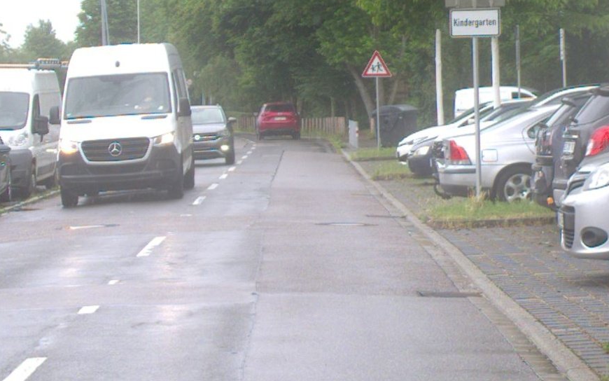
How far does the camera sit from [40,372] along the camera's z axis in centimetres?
1307

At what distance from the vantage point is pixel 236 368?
515 inches

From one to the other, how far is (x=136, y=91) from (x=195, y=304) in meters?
23.5

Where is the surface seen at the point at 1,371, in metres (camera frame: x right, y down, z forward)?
(-1.64, 0.97, 13.03)

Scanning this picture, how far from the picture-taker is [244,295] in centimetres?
1798

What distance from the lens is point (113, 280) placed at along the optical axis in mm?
19740

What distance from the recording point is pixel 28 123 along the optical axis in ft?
146

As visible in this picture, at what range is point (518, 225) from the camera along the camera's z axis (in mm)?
26450

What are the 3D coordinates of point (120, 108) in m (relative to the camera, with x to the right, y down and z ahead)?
(-2.95, -1.30, 38.46)

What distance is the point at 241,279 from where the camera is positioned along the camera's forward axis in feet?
64.5

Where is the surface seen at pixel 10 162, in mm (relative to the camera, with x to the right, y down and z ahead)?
(-4773, -448, 38970)

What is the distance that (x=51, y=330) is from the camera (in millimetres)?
15457

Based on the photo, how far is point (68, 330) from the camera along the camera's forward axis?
15.6 meters
